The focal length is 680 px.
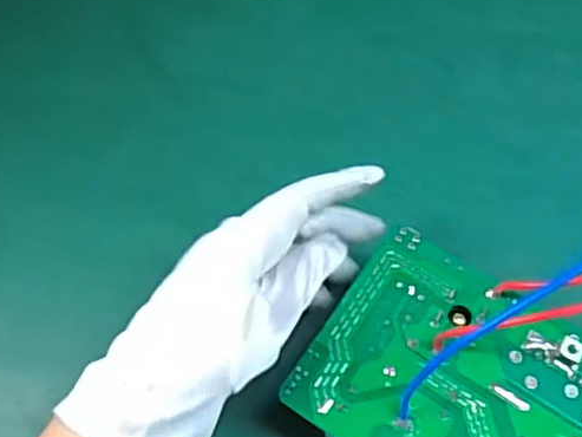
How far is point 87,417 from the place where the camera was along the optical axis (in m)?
0.29

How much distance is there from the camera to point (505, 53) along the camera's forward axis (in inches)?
18.79

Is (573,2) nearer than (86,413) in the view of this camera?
No

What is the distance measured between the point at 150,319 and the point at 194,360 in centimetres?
3.2

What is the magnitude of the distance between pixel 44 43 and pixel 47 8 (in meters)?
0.03

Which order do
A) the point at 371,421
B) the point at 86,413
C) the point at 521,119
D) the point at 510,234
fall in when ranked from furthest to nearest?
the point at 521,119 → the point at 510,234 → the point at 371,421 → the point at 86,413

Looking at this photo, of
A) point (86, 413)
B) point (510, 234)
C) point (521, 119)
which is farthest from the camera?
point (521, 119)

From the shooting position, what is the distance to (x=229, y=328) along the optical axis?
0.973 ft

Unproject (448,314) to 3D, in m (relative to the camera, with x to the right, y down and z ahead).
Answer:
(0.079, 0.048, 0.344)

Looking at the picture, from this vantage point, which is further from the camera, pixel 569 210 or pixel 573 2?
pixel 573 2

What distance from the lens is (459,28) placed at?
487 mm

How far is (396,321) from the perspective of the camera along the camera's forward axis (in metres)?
0.34

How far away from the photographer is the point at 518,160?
1.446 feet

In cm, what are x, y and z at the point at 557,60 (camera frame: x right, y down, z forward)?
(19.1, -11.2, 47.0)

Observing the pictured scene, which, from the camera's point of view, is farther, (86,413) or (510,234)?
(510,234)

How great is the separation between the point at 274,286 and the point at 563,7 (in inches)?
12.87

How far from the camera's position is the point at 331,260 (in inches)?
13.56

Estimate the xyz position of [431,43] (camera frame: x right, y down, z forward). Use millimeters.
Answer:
(102, -127, 484)

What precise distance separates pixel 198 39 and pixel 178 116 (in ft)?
0.21

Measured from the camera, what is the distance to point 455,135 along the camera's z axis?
45.4 centimetres

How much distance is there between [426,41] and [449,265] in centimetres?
20.0

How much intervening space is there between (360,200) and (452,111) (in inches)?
3.85

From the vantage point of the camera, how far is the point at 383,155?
1.471 ft
